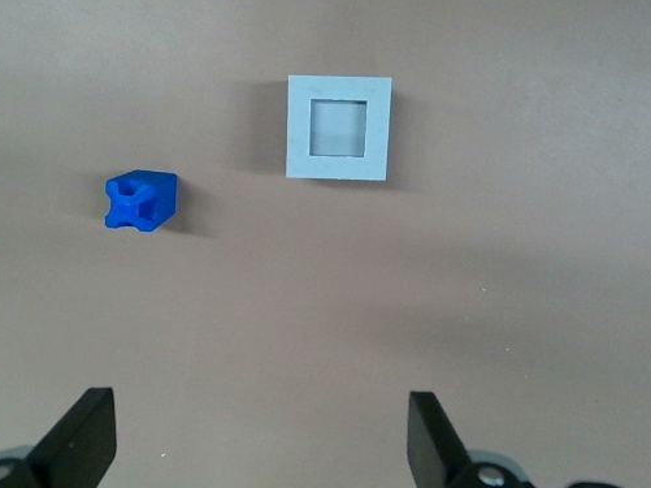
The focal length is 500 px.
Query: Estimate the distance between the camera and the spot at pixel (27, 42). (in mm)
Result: 485
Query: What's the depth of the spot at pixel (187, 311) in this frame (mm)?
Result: 565
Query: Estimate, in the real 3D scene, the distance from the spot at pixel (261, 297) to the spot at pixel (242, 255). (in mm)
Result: 53
